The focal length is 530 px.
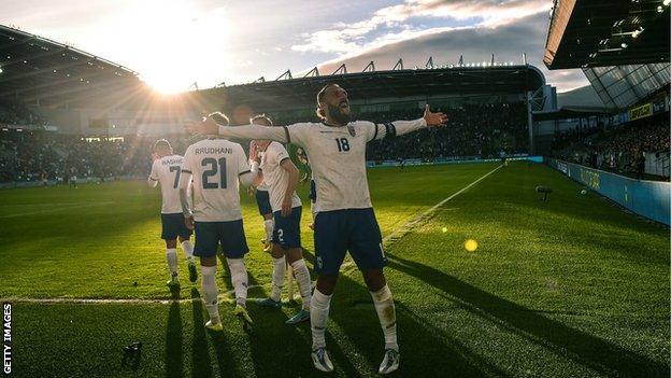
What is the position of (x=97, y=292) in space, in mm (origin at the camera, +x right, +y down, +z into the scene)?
(-3531, 1530, 7824)

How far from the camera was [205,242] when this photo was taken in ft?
19.6

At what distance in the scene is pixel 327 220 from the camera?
4.66 m

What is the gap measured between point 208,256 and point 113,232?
10575mm

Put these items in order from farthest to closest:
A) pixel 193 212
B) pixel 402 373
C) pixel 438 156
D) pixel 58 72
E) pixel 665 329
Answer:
pixel 438 156 > pixel 58 72 > pixel 193 212 > pixel 665 329 > pixel 402 373

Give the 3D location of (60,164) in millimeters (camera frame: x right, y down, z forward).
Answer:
(-32047, -2885, 61562)

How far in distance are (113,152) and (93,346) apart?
229 ft

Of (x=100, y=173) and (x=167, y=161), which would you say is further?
(x=100, y=173)

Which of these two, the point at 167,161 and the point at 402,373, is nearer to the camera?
the point at 402,373

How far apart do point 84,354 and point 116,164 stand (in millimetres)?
66478

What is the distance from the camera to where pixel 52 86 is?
62.8 m

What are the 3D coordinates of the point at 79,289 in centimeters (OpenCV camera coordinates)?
(-392, 153, 807)

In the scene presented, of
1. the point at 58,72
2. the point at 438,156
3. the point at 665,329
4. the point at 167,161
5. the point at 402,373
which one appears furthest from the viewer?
the point at 438,156

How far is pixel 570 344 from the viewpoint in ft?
16.7

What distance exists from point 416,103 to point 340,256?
7288 centimetres

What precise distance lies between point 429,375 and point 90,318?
429cm

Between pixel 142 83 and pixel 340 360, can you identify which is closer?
pixel 340 360

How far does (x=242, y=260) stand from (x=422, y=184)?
23.8 m

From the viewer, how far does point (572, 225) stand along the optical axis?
13.0m

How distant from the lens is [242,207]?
69.2 ft

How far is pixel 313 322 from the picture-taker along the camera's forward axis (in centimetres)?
487

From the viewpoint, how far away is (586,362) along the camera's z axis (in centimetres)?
466
